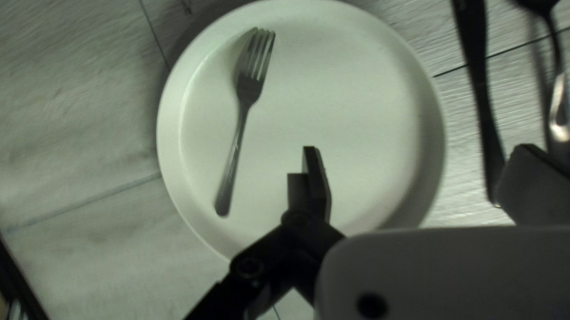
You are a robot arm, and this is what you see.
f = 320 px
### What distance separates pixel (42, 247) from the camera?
It's roughly 38.5 centimeters from the lens.

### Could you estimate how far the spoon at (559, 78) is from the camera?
About 24.8 centimeters from the camera.

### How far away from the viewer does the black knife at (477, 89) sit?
Somewhere near 26.1 centimeters.

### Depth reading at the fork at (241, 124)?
Somewhere near 30.0 centimeters.

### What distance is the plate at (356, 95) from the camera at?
It's 27.8 centimeters away.

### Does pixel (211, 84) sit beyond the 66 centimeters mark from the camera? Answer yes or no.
No

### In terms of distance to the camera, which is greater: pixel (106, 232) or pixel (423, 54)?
Farther: pixel (106, 232)

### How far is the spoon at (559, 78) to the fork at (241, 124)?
roughly 26.0 centimeters

